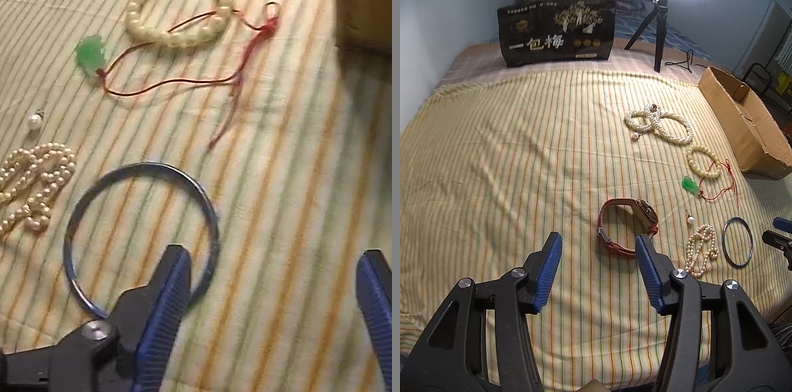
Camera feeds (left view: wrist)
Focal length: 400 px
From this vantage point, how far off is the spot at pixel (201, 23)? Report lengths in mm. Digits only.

196

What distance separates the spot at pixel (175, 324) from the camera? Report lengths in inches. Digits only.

4.1

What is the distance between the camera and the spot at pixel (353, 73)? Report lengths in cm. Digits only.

16.2

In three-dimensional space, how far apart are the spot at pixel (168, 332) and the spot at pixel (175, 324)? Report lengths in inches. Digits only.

0.3

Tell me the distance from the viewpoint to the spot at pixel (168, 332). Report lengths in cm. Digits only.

9.7

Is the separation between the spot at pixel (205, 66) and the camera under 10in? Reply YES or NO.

YES

